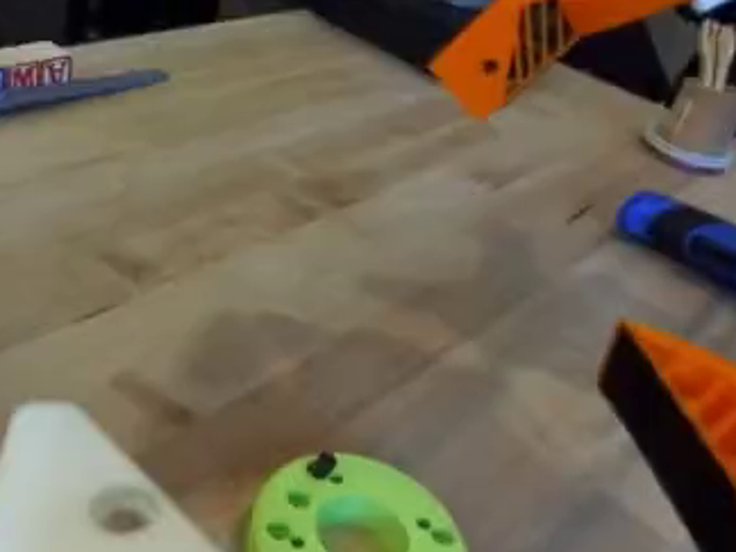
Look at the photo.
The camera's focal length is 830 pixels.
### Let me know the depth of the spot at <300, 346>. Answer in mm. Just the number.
455

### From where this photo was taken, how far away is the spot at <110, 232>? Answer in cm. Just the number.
49.6

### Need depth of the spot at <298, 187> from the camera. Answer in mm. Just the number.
607

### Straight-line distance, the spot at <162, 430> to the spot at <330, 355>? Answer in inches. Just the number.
4.5

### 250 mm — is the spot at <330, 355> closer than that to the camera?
No.

